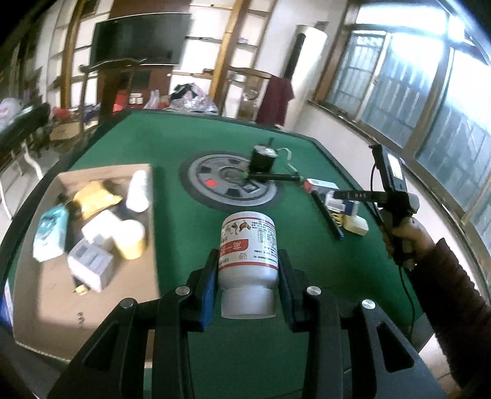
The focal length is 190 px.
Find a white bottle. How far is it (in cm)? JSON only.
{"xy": [248, 251], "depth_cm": 10.0}
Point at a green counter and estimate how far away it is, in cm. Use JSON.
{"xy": [183, 147], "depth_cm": 44.1}
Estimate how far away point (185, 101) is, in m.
1.553
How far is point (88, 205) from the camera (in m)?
0.199
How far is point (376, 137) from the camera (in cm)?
111.1
